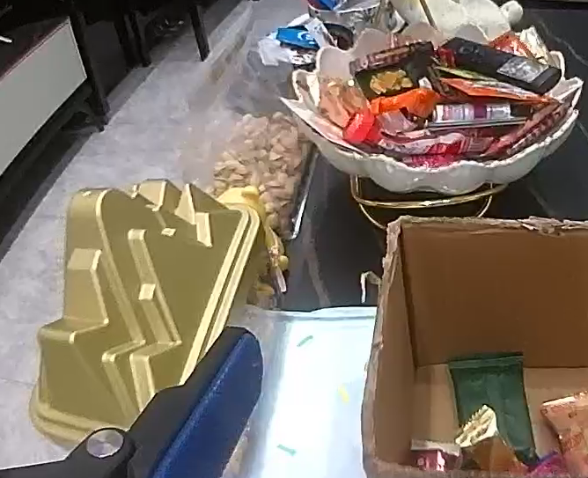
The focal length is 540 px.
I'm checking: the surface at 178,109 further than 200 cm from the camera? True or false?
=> False.
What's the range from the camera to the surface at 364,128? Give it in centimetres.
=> 45.4
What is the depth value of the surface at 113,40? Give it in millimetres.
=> 1846
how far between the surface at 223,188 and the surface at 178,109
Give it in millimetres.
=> 1238
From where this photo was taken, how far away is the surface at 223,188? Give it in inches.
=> 22.8
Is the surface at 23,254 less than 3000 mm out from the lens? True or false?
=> True.
